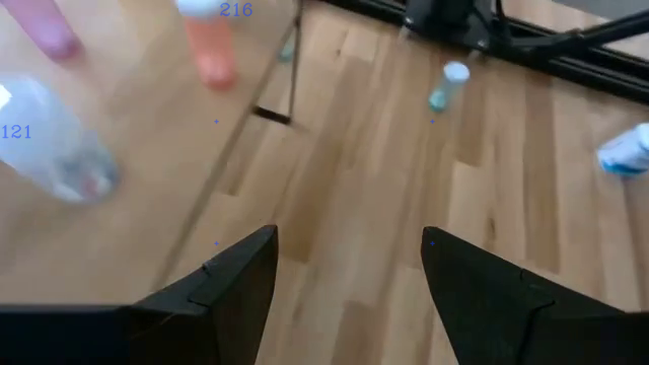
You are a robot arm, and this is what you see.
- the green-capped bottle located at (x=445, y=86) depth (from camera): 39.5 cm
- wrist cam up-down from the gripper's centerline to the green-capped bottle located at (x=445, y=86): up: 3.3 cm
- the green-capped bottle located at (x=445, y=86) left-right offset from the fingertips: right: 13.2 cm
